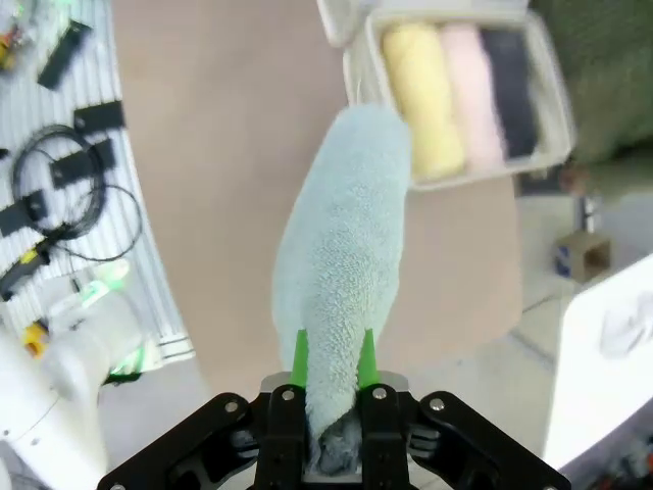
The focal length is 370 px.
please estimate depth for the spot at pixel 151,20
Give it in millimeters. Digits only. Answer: 443
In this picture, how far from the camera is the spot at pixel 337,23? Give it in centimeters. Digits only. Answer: 46.2
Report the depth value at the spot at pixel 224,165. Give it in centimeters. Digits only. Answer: 51.1
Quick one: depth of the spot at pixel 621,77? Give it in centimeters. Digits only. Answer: 34.7
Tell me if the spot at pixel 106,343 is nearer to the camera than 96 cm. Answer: yes
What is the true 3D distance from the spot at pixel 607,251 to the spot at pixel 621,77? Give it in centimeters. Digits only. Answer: 158.4
